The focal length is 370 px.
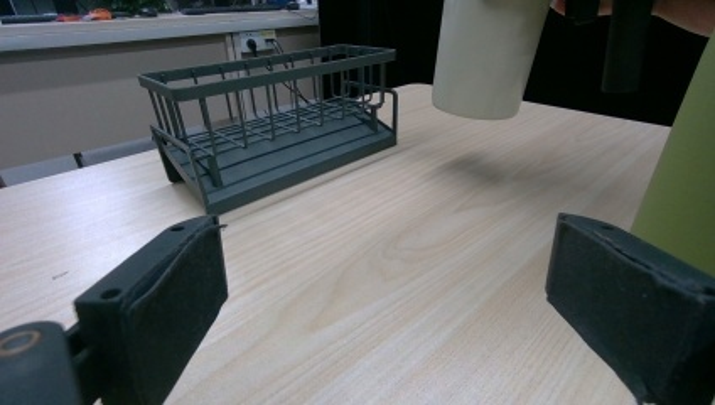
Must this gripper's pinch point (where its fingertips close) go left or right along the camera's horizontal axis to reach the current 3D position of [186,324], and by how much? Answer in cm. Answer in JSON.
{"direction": "left", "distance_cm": 4.5}

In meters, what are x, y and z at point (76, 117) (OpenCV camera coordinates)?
(-0.999, -0.304, 1.292)

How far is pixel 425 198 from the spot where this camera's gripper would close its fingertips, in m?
0.21

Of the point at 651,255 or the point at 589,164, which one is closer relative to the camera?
the point at 651,255

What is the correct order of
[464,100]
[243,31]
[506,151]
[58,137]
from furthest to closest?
[243,31] → [58,137] → [506,151] → [464,100]

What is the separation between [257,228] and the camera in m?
0.28

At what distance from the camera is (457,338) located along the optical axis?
0.615 feet

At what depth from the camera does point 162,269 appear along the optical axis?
69mm

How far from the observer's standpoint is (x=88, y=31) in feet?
3.96

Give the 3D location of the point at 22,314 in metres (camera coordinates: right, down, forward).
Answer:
(-0.194, 0.065, 0.211)

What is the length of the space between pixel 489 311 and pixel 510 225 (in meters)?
0.10

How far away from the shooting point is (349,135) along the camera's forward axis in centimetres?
40.0

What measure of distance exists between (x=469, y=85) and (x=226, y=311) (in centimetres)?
24.3

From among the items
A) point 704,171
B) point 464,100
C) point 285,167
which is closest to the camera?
point 704,171

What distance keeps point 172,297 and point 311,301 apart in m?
0.15

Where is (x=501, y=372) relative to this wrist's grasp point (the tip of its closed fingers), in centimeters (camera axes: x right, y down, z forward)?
(5.8, 7.2, 5.7)

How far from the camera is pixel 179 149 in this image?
0.33 meters

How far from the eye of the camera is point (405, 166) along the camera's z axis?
1.240 ft

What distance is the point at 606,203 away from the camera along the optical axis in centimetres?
30.2

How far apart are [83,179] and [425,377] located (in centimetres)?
38.7

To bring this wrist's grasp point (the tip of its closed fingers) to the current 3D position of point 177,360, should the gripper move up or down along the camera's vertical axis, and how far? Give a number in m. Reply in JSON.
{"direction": "down", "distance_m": 0.024}

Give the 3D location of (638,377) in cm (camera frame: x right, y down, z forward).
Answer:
(5.0, 3.1, 6.5)

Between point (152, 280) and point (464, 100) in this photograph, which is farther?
point (464, 100)

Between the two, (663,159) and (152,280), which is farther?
(663,159)

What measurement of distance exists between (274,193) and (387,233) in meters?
0.12

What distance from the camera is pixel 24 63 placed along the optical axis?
1.15 m

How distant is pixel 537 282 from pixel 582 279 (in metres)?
0.16
